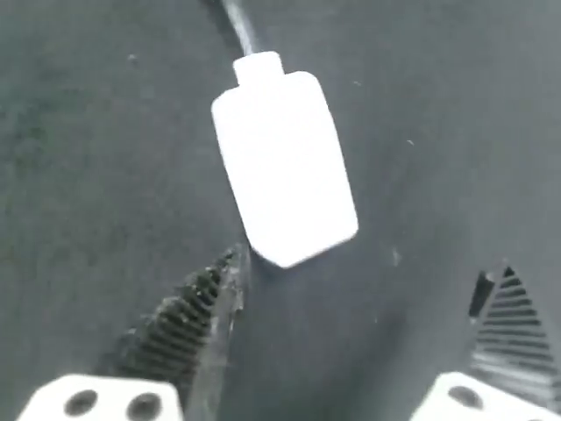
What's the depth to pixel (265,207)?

0.125 m.

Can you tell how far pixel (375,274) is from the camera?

0.156 m.

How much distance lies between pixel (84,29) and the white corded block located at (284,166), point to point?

0.064 m.

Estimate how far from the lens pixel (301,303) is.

0.142 m.

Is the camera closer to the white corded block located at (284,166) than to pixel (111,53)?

No.

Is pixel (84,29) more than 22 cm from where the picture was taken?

No.

